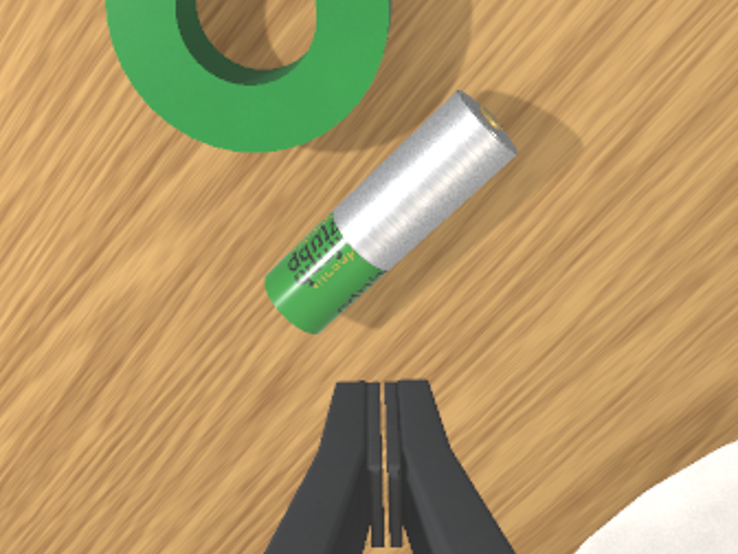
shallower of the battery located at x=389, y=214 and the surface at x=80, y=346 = battery located at x=389, y=214
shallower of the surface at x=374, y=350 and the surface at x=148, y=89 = surface at x=148, y=89
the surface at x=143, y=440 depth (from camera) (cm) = 27
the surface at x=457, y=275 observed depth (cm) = 24
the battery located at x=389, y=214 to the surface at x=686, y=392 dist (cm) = 10
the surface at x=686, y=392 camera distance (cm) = 25
